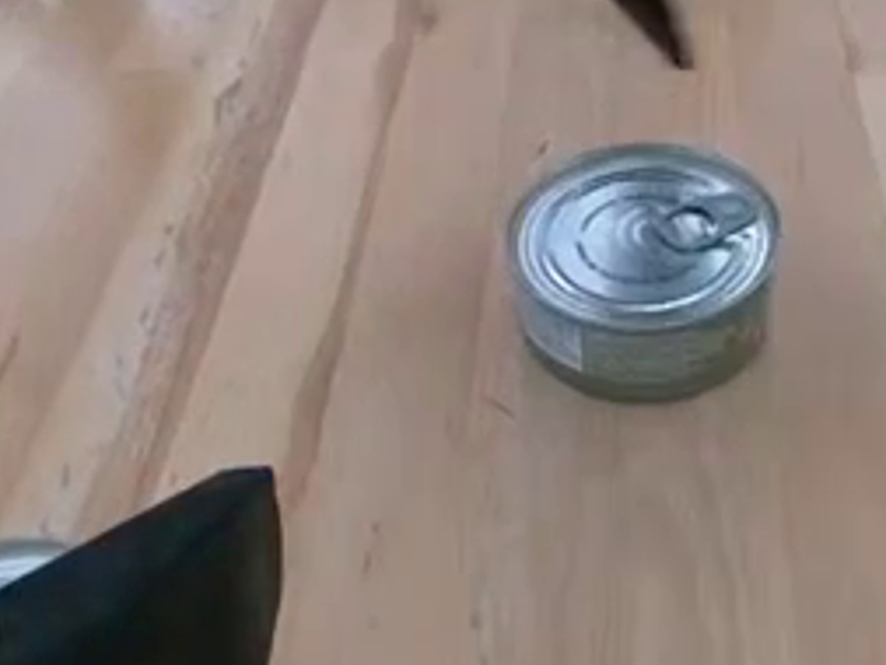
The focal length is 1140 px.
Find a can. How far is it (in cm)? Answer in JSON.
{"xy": [646, 225], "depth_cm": 34.7}
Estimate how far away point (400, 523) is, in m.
0.325
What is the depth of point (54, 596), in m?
0.076
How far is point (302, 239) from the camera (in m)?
0.417
